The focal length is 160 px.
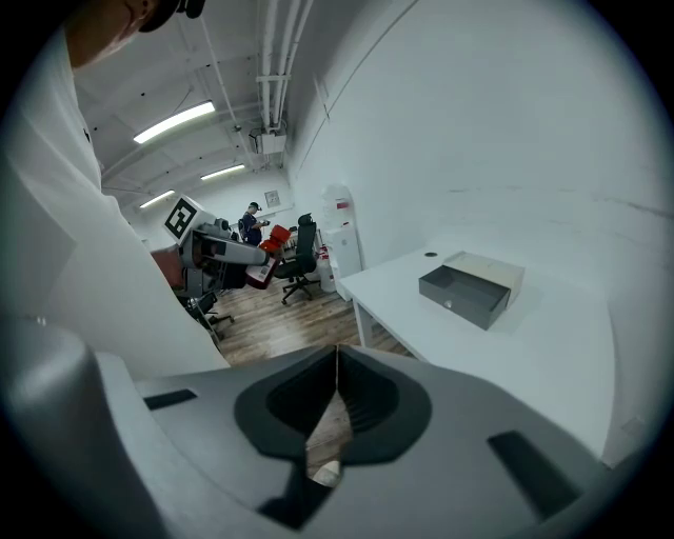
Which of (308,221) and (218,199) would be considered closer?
(308,221)

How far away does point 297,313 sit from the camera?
1.62 metres

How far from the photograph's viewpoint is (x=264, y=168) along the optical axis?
145.96 inches

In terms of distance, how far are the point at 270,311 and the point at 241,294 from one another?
0.97 meters

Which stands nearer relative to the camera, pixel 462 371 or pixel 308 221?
pixel 462 371

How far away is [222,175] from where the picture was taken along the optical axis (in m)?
3.36

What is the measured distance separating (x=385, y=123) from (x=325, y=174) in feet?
3.64

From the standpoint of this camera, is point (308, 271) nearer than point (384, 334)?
No

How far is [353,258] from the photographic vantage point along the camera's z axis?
5.041 feet

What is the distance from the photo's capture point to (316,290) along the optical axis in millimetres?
2037

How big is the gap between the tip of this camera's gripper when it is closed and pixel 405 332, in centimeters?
27.2

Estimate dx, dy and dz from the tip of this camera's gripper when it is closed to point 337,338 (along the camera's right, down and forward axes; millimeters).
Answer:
(9, 508, 1102)

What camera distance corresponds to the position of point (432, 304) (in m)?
0.37

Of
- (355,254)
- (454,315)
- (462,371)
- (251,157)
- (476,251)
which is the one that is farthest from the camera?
(251,157)

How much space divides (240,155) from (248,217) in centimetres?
192.8

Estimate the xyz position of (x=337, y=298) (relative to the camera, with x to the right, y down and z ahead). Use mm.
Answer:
(3, 339, 1757)

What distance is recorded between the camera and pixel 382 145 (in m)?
0.80

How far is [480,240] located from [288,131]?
368.1cm

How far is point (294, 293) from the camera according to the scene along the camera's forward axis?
2.07m

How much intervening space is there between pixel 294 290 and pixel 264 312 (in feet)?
1.47

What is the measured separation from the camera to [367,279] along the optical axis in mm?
590

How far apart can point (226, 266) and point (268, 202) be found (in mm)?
4492

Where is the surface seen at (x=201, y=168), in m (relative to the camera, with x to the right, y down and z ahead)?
(-3.192, -2.340, 2.708)

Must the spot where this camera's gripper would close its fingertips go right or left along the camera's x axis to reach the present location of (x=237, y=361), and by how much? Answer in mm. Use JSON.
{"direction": "left", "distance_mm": 826}

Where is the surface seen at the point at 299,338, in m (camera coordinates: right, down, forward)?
(-0.322, 0.602, 1.278)

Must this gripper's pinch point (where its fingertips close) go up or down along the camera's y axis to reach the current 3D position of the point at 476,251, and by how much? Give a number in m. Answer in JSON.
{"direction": "up", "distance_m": 0.124}

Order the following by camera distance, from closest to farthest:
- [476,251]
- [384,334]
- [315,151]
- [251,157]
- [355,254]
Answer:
[476,251], [384,334], [355,254], [315,151], [251,157]
